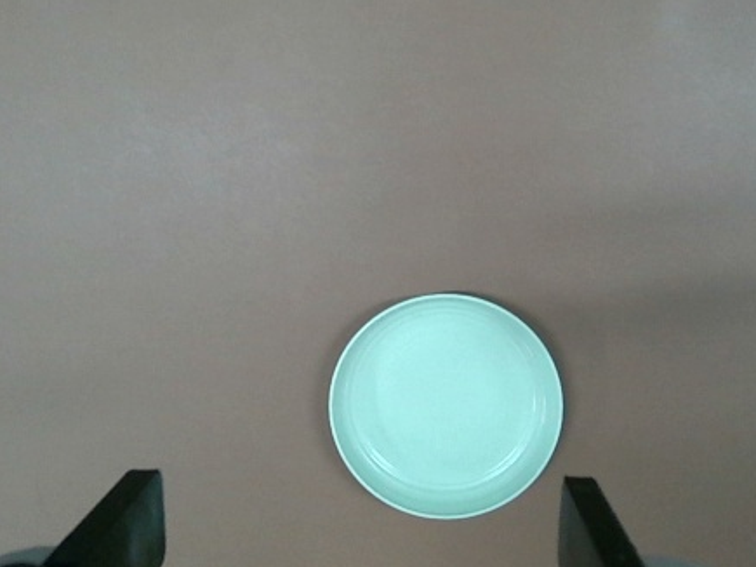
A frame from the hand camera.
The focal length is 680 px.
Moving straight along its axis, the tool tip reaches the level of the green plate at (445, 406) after 0.424 metres.
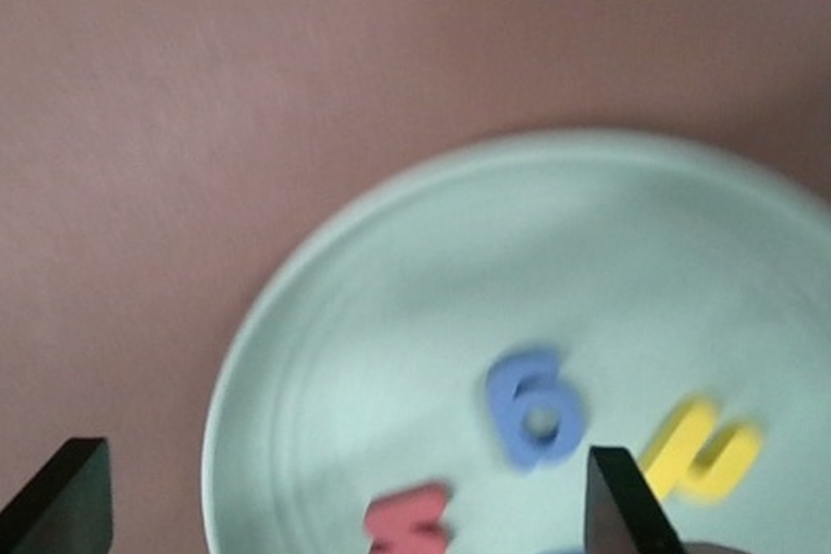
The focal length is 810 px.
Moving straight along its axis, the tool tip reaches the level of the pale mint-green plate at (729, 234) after 0.054 metres.
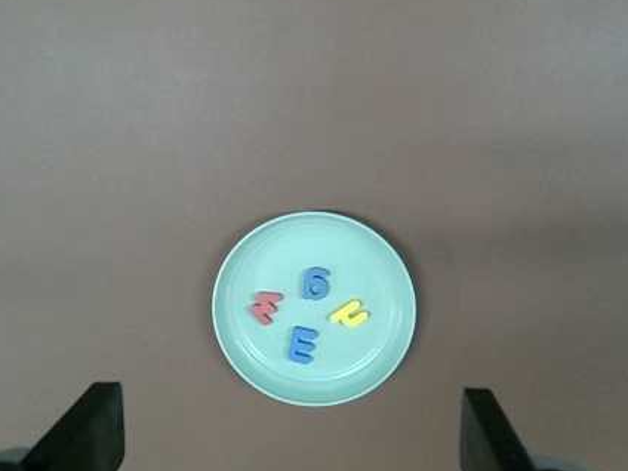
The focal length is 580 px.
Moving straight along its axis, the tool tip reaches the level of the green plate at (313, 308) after 0.413 metres.
